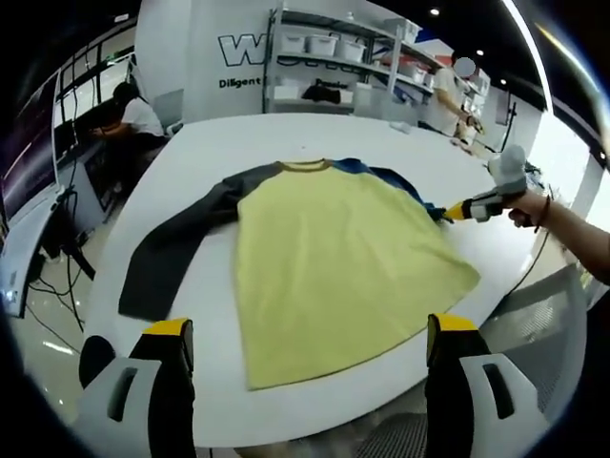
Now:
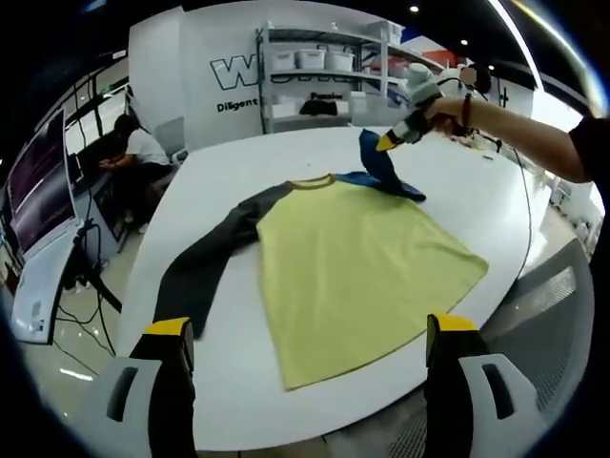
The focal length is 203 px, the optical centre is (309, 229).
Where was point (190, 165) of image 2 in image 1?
[181, 137]
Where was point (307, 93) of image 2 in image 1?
[312, 79]
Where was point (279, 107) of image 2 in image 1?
[282, 89]
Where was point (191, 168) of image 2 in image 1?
[181, 140]
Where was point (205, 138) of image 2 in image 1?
[203, 113]
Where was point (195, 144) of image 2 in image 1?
[192, 117]
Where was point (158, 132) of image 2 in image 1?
[156, 102]
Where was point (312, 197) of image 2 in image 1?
[301, 181]
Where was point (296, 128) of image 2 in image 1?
[296, 111]
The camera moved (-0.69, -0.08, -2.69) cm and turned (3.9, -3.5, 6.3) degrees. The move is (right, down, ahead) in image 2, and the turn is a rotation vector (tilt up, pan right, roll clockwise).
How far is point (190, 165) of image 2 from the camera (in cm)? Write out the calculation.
In image 1: (181, 137)
Lens distortion: too large to triangulate
Depth by eye ≈ 74.9 cm
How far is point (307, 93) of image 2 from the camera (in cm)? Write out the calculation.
In image 1: (312, 79)
Lens distortion: too large to triangulate
Depth by eye ≈ 237.4 cm
